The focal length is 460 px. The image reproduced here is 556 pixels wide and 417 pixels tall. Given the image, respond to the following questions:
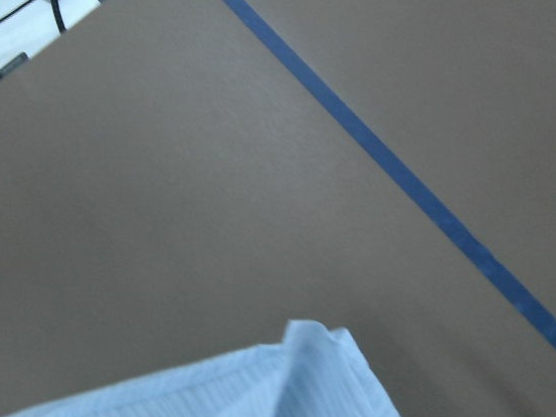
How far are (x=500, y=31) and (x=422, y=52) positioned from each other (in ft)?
0.14

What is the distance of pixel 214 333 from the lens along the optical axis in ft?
0.78

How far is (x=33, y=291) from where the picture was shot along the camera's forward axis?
0.26 m

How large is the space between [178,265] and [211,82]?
0.367 feet

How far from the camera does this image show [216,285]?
0.24m

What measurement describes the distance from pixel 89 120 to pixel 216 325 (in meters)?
0.15

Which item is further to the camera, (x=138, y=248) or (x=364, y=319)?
(x=138, y=248)

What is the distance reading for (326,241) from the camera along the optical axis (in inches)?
9.51

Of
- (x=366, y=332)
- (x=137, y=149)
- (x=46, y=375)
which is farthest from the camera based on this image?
(x=137, y=149)

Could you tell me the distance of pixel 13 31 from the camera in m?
0.45

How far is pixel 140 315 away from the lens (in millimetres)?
247

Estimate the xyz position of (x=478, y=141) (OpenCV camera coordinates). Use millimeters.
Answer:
(105, -35, 243)

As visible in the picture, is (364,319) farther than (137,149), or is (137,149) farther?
(137,149)

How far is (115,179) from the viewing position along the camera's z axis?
274 mm

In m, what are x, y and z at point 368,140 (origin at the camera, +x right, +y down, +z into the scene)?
(0.049, -0.037, 0.254)

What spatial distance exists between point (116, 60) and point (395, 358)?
0.24 m

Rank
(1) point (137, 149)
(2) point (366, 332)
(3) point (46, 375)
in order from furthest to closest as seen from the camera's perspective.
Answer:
(1) point (137, 149)
(3) point (46, 375)
(2) point (366, 332)

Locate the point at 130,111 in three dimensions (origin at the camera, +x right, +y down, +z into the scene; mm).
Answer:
(-91, -60, 286)

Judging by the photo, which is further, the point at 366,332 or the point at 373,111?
the point at 373,111

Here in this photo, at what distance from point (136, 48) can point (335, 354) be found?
0.731 feet

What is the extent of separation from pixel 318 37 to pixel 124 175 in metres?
0.14

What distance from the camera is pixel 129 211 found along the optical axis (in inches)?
10.49

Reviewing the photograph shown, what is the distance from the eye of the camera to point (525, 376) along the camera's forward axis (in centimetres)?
20.9
